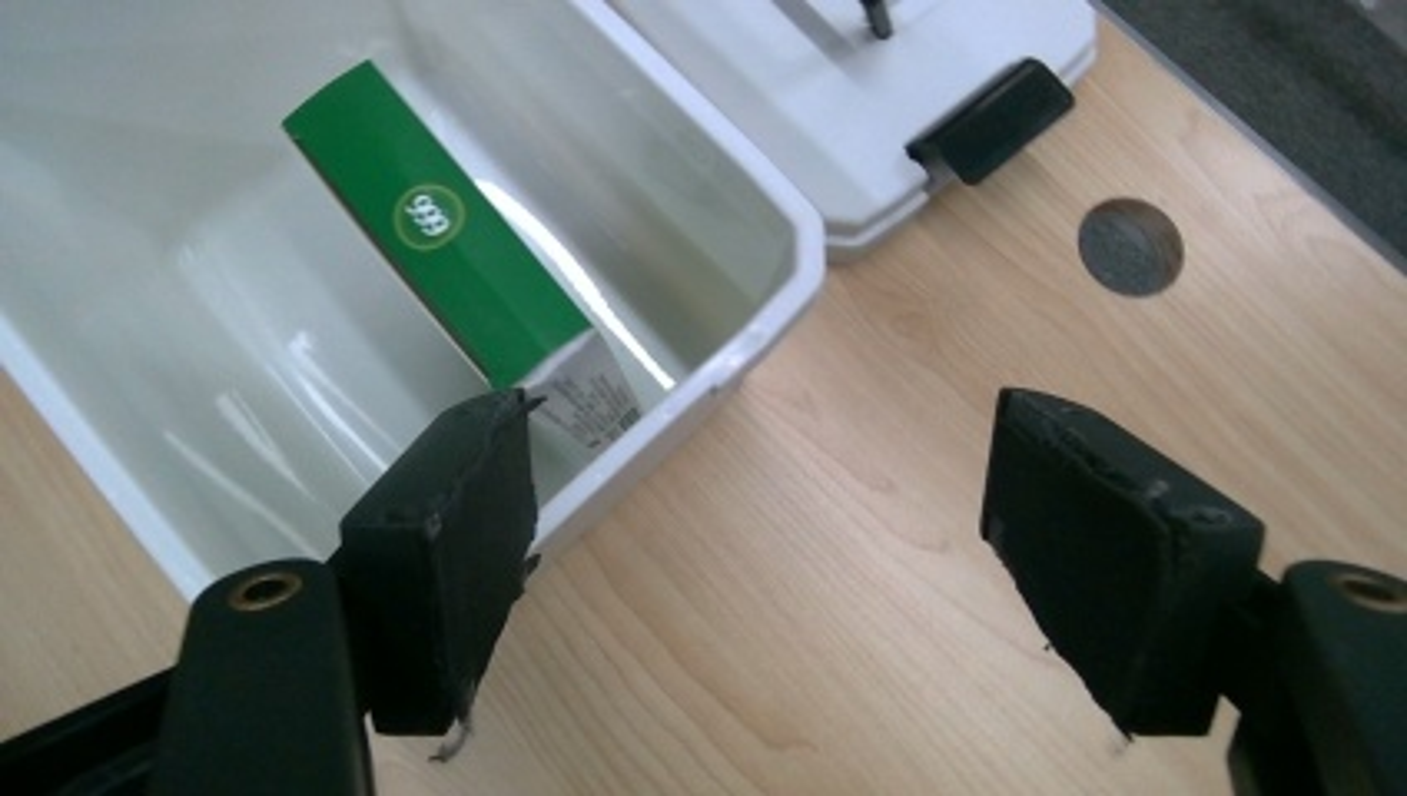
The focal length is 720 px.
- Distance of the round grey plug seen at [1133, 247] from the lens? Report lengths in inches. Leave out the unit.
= 13.0
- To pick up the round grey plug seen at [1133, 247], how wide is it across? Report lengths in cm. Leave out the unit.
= 4.8
